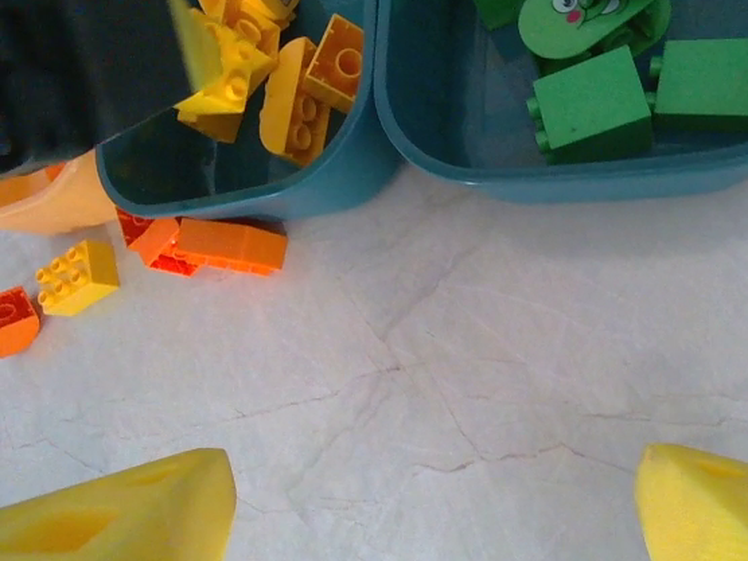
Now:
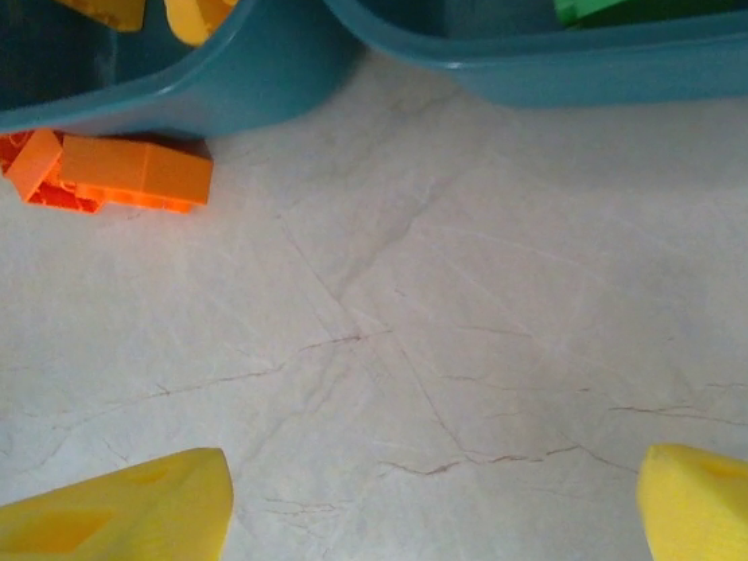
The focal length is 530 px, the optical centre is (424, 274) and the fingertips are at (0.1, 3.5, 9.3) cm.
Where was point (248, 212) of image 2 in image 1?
[315, 275]
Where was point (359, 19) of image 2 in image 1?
[411, 154]
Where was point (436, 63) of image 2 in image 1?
[459, 181]
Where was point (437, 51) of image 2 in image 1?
[460, 174]
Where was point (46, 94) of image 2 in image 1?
[172, 191]
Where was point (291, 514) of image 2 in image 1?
[342, 509]
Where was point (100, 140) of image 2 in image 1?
[210, 223]
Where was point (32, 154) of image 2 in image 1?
[156, 231]
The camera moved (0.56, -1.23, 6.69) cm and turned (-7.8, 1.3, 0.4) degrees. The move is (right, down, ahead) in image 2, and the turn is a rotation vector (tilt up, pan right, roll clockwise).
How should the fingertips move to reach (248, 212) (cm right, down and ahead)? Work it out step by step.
Same point in image 1: (315, 275)
Lens distortion: small
Without the rotation = (315, 275) rotated by (7.8, -1.3, -0.4) degrees = (301, 203)
Parallax in x = 301 - 248 = 53 px
Pixels from centre = 301 - 424 = -123 px
Depth = (focal length * move right - pixels from centre * move ahead) / parallax = (530 * 0.56 - (-123) * 6.69) / 53 = (296.8 - (-822.87)) / 53 = 1119.67 / 53 = 21.1 cm
Right of the camera = (x - centre x) * depth / focal length = (248 - 424) * 21.1 / 530 = -7.0 cm
Down from the camera = (y - centre y) * depth / focal length = (212 - 274) * 21.1 / 530 = -2.5 cm
From the fingertips = (right, down, depth) - fingertips = (-7.0, -2.5, 21.1) - (0.1, 3.5, 9.3) = (-7.1, -6.0, 11.8) cm
Would closing now pinch that exact spot? no
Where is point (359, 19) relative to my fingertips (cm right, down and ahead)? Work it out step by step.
Same point in image 1: (411, 154)
Lens distortion: small
Without the rotation = (411, 154) rotated by (7.8, -1.3, -0.4) degrees = (397, 75)
Parallax in y = 75 - 19 = 56 px
Pixels from centre = 75 - 274 = -199 px
Depth = (focal length * move down - pixels from centre * move ahead) / parallax = (530 * (-1.23) - (-199) * 6.69) / 56 = (-651.9 - (-1331.31)) / 56 = 679.41 / 56 = 12.1 cm
Right of the camera = (x - centre x) * depth / focal length = (359 - 424) * 12.1 / 530 = -1.5 cm
Down from the camera = (y - centre y) * depth / focal length = (19 - 274) * 12.1 / 530 = -5.8 cm
From the fingertips = (right, down, depth) - fingertips = (-1.5, -5.8, 12.1) - (0.1, 3.5, 9.3) = (-1.6, -9.3, 2.8) cm
Would closing now pinch that exact spot? no
